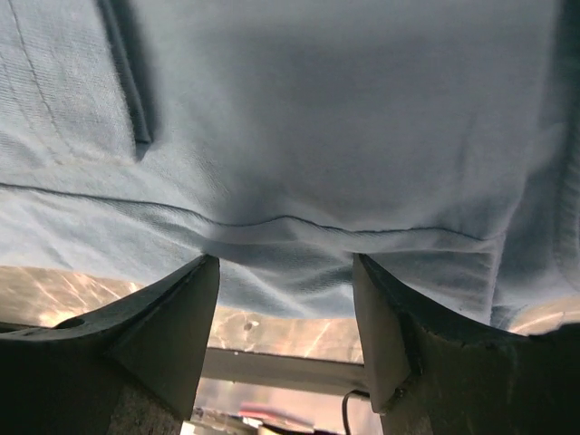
Do you think the spot at pixel 275,341 or the spot at pixel 474,120 is closer to the camera?
spot at pixel 474,120
which is nearer, the spot at pixel 129,264 or the spot at pixel 102,15
spot at pixel 102,15
between the spot at pixel 193,362 and the spot at pixel 396,53 which is further from camera
spot at pixel 193,362
For this image, determine the depth of the spot at pixel 296,39. (in inches) Digits only.
3.1
